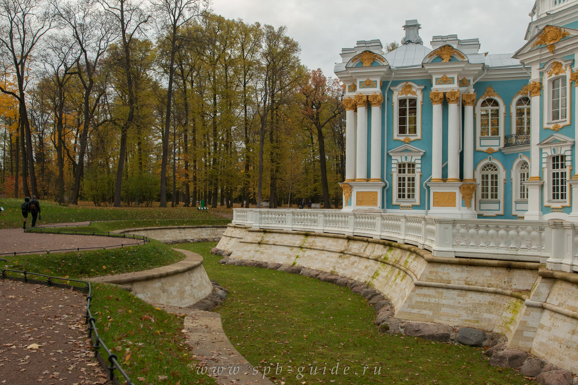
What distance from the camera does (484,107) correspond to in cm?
2158

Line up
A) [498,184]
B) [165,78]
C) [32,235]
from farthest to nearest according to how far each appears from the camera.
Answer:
1. [165,78]
2. [498,184]
3. [32,235]

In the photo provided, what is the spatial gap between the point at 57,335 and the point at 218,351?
2190 millimetres

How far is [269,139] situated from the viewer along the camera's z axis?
3650 cm

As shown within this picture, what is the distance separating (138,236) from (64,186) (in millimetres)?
29676

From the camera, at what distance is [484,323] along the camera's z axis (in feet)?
27.1

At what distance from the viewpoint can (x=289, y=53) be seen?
108 ft

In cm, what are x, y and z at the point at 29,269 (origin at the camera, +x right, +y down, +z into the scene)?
(-558, 166, 912)

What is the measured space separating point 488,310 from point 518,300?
628 millimetres

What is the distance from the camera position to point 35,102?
3534cm

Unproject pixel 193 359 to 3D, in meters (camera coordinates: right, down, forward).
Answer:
(-1.31, 2.30, 5.87)

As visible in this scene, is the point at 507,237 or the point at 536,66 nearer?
the point at 507,237

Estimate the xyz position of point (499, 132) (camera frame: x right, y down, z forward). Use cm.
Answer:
(1057, -301, 2139)

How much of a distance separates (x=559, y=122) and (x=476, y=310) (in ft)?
36.8

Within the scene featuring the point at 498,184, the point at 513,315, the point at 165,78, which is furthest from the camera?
the point at 165,78

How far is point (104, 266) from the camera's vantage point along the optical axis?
1007 centimetres

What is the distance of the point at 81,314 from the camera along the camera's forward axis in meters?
6.26

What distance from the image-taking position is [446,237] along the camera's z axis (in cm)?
916

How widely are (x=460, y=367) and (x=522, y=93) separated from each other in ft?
60.4

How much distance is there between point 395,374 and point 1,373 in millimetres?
5279

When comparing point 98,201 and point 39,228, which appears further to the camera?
point 98,201

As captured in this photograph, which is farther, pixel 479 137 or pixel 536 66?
pixel 479 137

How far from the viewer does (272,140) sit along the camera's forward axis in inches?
1447
